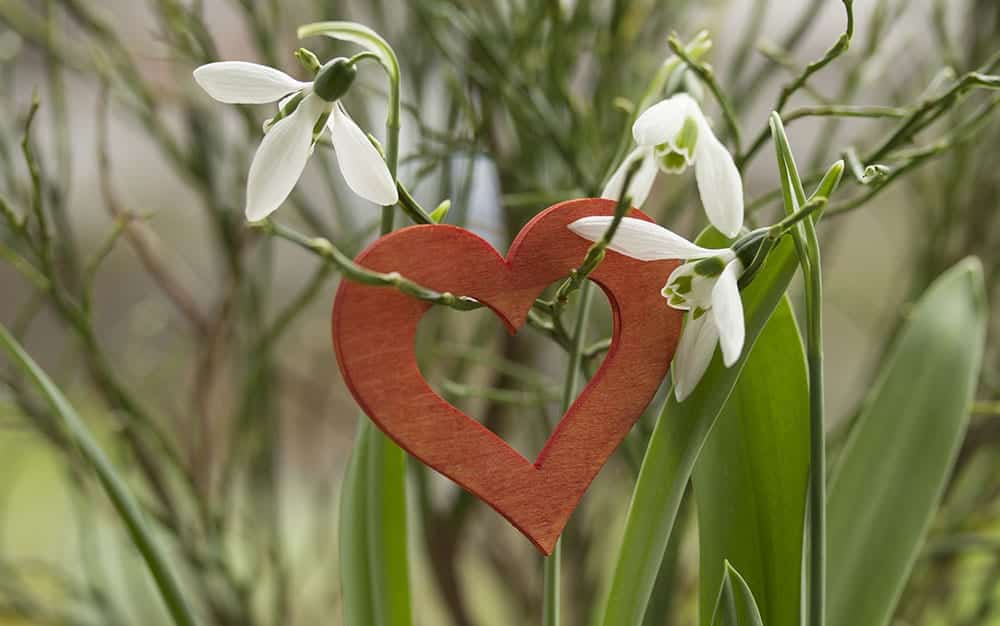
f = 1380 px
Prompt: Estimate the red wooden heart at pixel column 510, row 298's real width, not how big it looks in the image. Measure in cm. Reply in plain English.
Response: Approximately 6 cm.

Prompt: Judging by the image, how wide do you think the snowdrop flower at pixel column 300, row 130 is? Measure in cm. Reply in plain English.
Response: 4 cm or so.

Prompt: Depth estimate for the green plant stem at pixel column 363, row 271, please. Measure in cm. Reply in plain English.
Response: About 21 cm from the camera.

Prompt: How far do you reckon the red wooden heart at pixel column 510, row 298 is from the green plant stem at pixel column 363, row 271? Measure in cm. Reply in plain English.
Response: About 3 cm apart.

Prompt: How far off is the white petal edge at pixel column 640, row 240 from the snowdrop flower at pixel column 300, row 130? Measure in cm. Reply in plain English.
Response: It comes to 6 cm.

